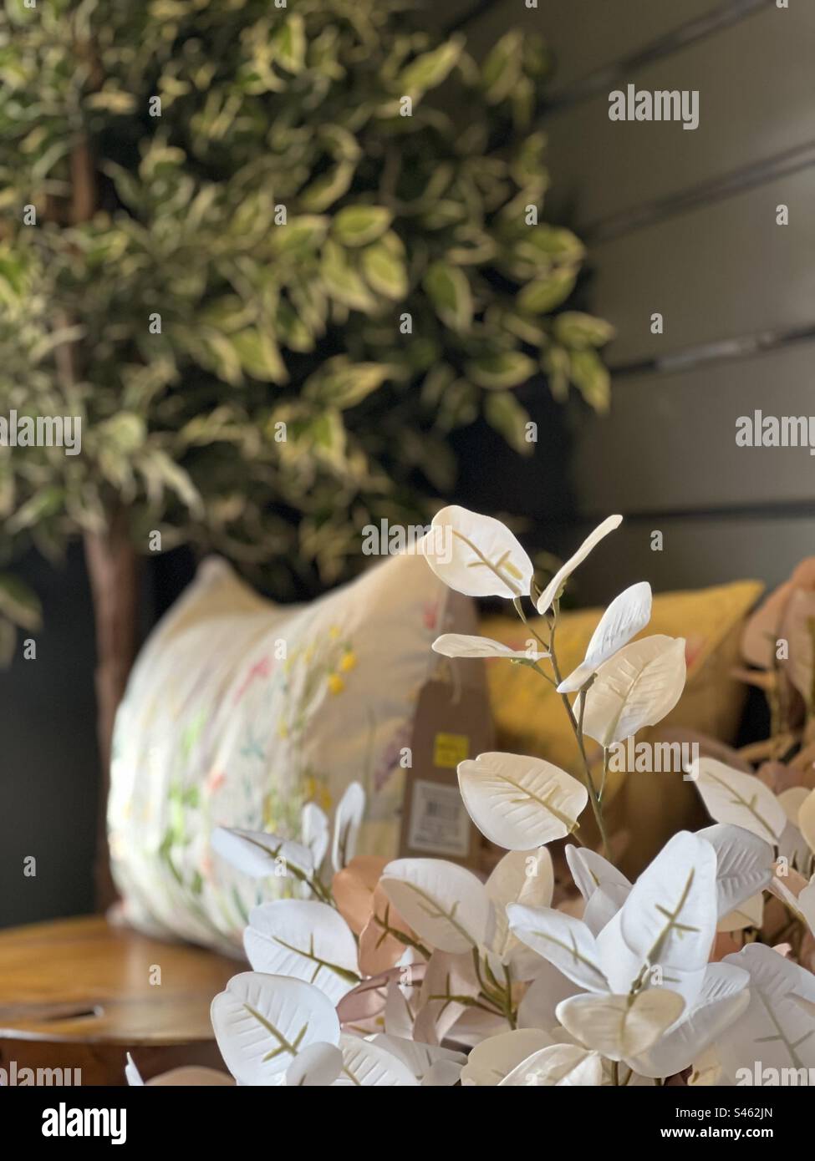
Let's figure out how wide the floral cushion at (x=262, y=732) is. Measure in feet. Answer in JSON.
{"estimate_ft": 1.4}
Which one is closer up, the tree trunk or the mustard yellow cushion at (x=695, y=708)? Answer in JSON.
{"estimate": "mustard yellow cushion"}
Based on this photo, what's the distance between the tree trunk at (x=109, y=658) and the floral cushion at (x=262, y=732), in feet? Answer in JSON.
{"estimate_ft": 2.1}
